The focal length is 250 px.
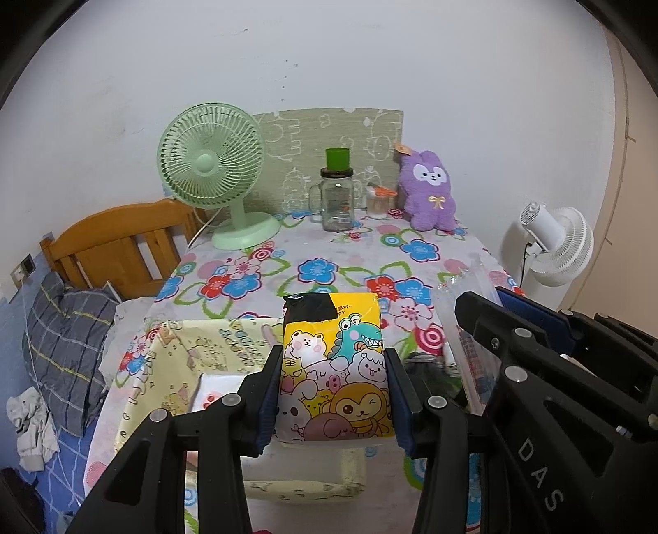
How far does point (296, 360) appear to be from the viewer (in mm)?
104

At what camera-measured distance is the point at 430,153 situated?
0.57 meters

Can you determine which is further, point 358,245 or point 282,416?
point 358,245

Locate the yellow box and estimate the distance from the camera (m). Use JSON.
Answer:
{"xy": [198, 353], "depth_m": 0.249}

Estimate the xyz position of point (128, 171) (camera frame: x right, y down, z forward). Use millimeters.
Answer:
(-618, -353, 522)

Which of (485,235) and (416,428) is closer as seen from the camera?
(416,428)

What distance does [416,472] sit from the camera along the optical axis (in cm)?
19.0

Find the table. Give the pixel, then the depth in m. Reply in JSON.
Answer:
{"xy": [329, 263], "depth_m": 0.472}

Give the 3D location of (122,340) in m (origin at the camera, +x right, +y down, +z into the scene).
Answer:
(-0.475, 0.120, 0.420)

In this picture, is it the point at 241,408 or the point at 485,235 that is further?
the point at 485,235

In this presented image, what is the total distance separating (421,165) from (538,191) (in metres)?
0.54

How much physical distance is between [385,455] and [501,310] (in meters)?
0.20

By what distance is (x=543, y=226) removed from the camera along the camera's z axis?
0.54 m

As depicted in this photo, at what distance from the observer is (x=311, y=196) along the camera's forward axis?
2.156 ft

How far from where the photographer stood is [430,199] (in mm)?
539

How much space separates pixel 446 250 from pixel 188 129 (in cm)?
56.2

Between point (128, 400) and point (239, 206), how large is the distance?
485 mm

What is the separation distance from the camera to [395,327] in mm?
343

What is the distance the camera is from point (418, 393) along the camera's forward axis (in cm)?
8.1

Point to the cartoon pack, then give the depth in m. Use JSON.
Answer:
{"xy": [335, 370], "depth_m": 0.099}
